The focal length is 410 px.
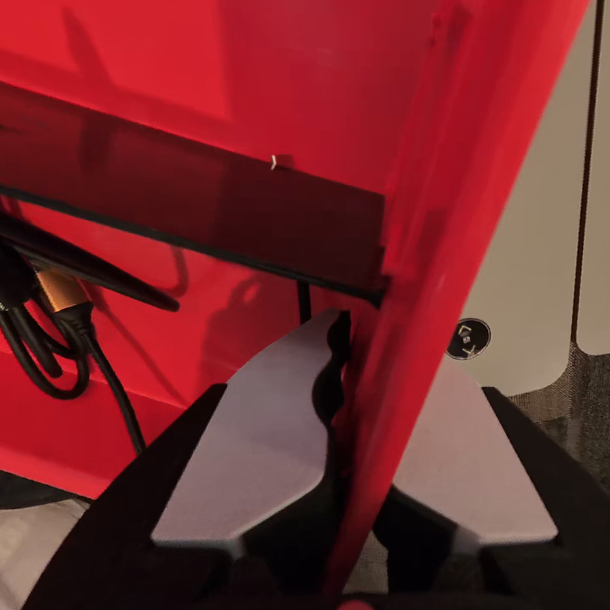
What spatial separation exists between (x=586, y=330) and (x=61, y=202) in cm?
35.2

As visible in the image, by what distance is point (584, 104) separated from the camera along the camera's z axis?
9.36 inches

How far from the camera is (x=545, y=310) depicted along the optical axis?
280mm

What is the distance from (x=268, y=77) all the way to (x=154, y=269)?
88 mm

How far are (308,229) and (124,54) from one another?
0.090 meters

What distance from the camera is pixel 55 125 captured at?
14.1 centimetres

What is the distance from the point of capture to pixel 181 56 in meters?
0.142

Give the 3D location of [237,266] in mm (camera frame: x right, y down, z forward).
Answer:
(-24, -14, 171)

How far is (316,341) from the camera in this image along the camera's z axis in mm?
111

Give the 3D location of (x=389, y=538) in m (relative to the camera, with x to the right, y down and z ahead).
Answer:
(0.016, 0.044, 0.071)

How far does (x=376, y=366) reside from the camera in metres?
0.079

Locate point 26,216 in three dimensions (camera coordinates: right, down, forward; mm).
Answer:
(-107, -33, 185)

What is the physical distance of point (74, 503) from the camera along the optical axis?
52.4 centimetres

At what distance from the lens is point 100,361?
0.187 meters

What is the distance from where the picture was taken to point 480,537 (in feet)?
0.189
